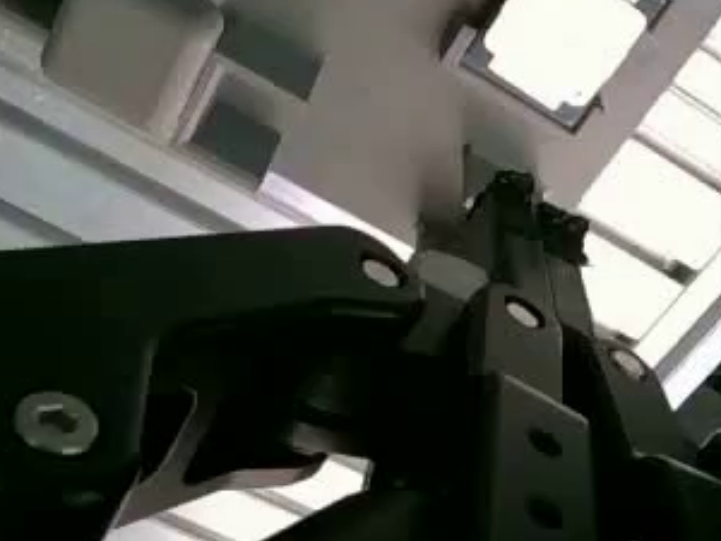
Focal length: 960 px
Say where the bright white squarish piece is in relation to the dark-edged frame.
The bright white squarish piece is sitting in the dark-edged frame.

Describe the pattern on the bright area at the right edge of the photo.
White panels separated by darker stripes

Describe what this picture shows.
A black robot gripper with metal fasteners reaches over a grey surface that has a bright white squarish piece in a dark-edged frame, with pale slatted structures around it.

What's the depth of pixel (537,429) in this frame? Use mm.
92 mm.

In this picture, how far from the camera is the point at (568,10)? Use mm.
309 mm.

